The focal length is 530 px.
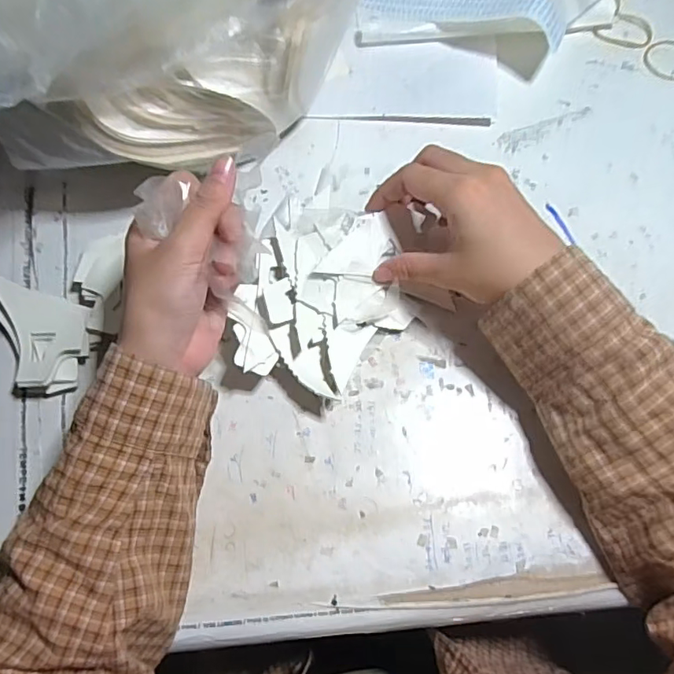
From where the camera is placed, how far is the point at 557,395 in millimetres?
313

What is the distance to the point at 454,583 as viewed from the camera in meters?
0.31

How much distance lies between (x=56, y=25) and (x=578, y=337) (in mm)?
302

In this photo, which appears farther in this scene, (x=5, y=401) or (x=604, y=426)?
(x=5, y=401)

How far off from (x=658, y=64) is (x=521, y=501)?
1.221 ft

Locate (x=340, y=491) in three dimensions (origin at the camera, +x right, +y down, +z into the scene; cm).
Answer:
(0.2, 10.3, 33.0)

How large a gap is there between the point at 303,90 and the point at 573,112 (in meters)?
0.22

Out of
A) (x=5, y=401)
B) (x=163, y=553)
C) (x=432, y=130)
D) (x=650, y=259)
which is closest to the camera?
(x=163, y=553)

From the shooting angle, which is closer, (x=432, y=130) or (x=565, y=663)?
(x=432, y=130)

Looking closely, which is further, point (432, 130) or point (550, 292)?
point (432, 130)

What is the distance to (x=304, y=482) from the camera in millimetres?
333

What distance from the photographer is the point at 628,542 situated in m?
0.29

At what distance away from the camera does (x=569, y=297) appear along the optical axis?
293 mm

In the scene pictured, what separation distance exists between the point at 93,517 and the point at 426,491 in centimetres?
19.9

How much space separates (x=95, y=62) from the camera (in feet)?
1.05

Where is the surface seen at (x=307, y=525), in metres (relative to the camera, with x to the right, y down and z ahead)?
(-0.019, 0.123, 0.322)

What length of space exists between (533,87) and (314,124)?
0.17 meters

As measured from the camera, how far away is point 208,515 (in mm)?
324

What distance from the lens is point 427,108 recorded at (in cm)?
45.4

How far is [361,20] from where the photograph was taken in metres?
0.48

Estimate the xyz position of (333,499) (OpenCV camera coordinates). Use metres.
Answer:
(-0.002, 0.108, 0.328)

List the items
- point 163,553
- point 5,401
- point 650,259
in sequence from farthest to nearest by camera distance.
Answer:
point 650,259, point 5,401, point 163,553

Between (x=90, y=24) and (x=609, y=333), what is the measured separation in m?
0.30
